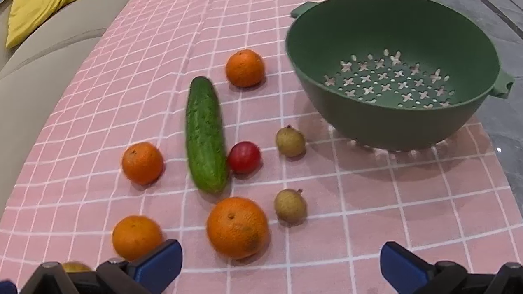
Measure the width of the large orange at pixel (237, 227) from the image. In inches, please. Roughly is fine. 2in.
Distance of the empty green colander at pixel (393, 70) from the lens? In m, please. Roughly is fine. 0.33m.
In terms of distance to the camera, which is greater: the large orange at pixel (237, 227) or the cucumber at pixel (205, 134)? The cucumber.
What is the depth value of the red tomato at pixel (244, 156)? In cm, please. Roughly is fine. 27cm.
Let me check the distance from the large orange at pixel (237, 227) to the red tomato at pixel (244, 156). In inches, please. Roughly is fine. 3in.
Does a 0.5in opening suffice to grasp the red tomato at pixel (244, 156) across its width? Nope.
